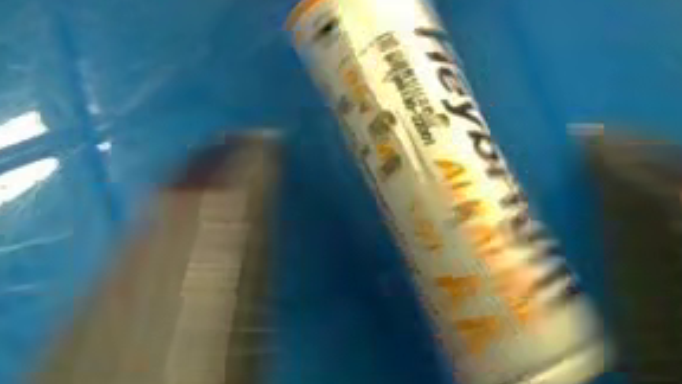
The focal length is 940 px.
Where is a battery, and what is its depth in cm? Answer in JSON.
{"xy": [507, 309], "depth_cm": 9.4}
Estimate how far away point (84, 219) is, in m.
0.12
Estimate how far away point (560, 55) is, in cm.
11.6
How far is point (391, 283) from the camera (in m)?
0.11
